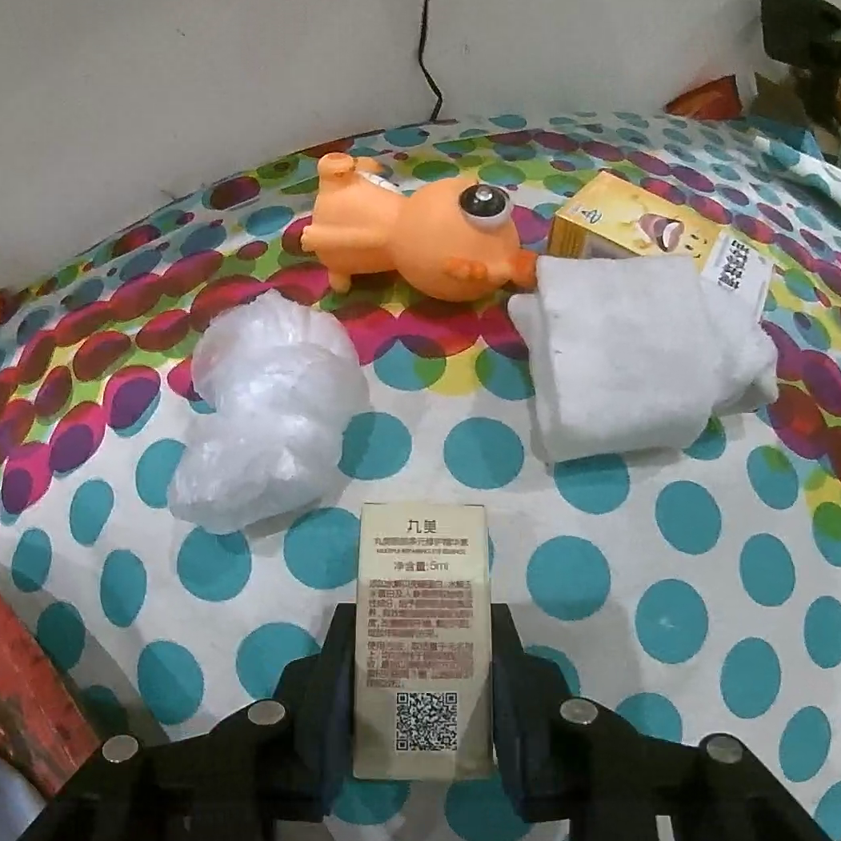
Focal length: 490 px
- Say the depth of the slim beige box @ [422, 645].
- The slim beige box @ [422, 645] sits about 3.8 inches away.
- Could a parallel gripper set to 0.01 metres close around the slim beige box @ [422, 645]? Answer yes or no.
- No
